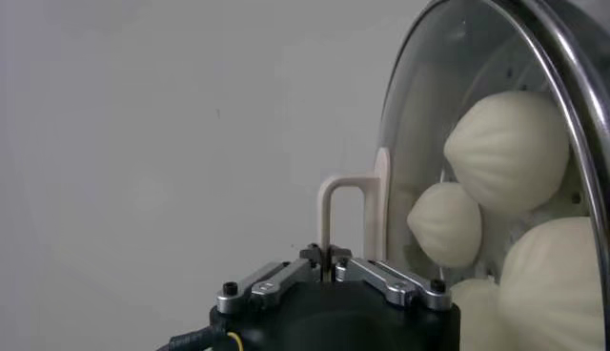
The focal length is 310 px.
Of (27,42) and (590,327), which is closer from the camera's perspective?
(590,327)

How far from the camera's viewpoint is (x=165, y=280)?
1.873 feet

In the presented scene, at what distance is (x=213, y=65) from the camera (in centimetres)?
53.4

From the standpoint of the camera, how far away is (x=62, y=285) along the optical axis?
1.890 feet

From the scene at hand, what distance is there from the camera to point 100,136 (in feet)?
1.81

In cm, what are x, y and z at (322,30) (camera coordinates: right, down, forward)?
(2.4, -24.7, 52.1)

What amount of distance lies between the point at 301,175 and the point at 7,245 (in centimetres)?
55.7

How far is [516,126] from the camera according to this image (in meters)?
0.18

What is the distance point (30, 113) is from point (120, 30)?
0.721 ft

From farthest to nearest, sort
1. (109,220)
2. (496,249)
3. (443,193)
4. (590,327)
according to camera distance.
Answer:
1. (109,220)
2. (443,193)
3. (496,249)
4. (590,327)

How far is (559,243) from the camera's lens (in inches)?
5.49

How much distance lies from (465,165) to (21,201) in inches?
28.45

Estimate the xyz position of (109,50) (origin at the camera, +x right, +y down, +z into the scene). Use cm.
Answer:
(-34.4, -22.2, 53.6)

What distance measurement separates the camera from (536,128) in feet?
0.62

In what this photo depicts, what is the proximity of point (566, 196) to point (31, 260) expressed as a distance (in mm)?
781

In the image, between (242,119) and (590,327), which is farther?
(242,119)

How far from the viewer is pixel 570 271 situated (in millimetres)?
130

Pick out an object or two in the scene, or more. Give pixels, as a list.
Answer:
- cover [457, 56]
